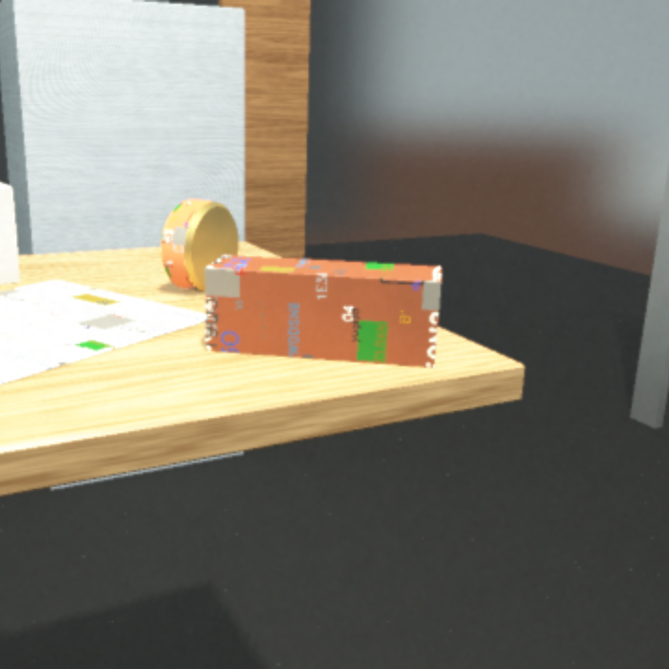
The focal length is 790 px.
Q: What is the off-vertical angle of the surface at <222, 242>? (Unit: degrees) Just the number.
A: 0
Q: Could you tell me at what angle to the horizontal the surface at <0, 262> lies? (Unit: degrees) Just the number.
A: 90
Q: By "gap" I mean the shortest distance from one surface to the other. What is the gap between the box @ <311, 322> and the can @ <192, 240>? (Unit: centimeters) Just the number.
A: 10.7
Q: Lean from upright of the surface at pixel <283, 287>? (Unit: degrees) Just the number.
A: 0
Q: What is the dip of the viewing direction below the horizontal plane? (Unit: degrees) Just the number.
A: 17
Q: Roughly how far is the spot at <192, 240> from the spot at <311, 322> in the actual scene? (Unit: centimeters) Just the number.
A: 19.7
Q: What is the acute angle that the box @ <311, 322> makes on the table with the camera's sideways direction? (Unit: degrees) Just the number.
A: 8
